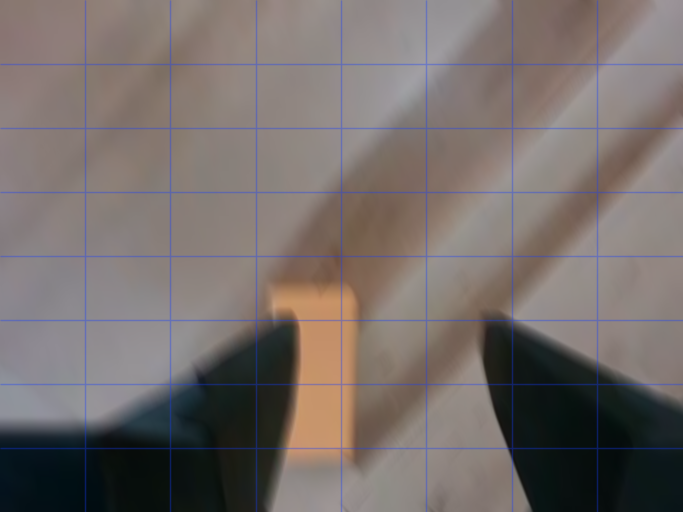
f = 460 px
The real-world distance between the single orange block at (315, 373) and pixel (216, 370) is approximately 9.0 cm.
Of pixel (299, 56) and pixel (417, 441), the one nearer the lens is pixel (299, 56).
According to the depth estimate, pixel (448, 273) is 17.9 cm from the camera.
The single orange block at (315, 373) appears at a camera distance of 16.3 cm.
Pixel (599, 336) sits 19.3 cm from the camera.
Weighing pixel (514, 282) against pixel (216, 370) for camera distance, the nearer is pixel (216, 370).
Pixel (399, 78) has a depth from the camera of 16.5 cm.
